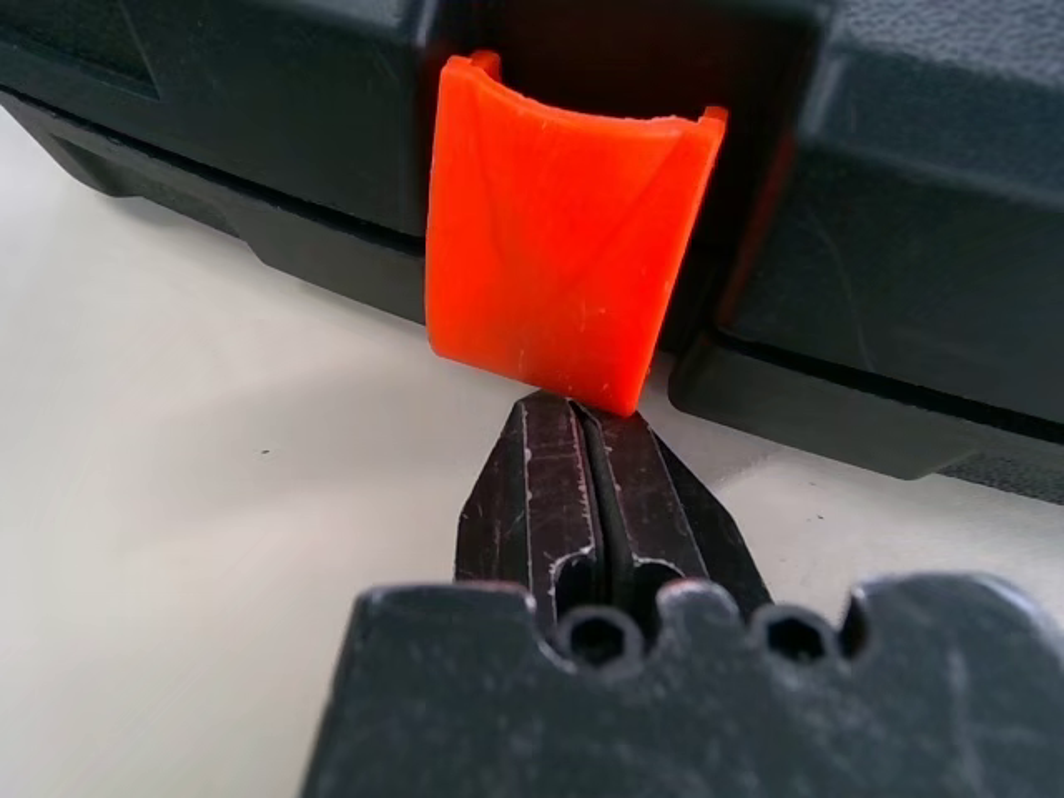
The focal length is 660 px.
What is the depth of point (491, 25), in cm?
6.6
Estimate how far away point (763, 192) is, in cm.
6.1
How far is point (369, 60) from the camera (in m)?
0.063
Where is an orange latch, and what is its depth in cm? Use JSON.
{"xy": [566, 250], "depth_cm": 6.6}
